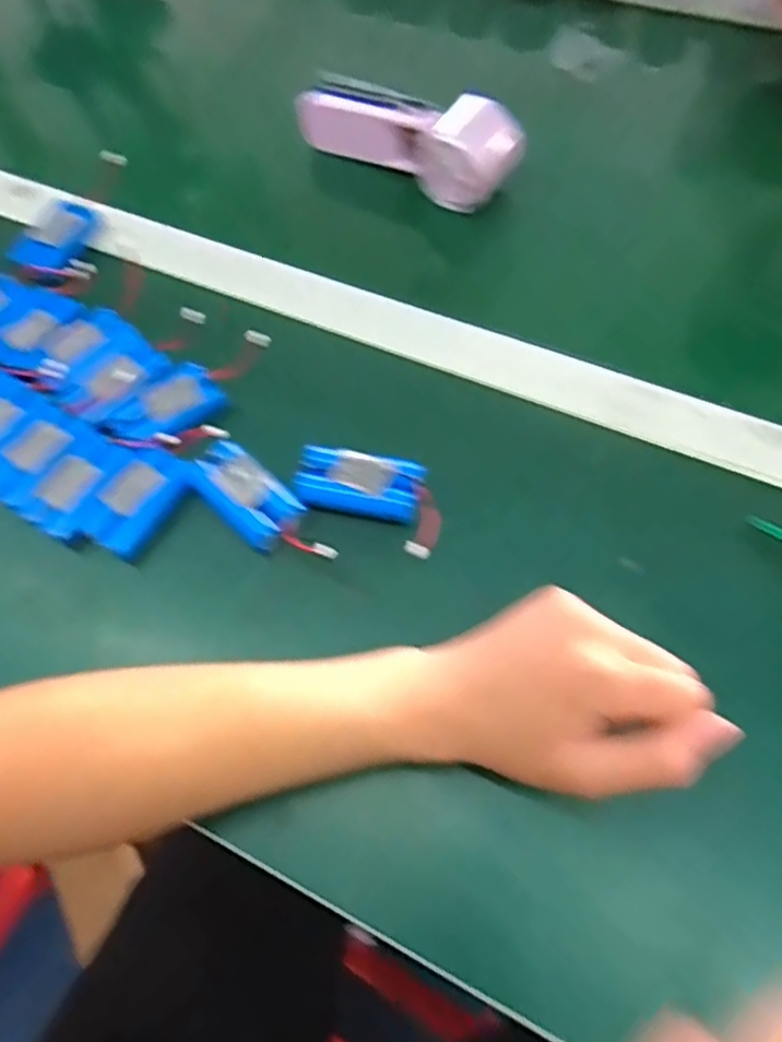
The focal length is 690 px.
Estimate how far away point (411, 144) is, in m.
0.486
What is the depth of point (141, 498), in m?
0.392
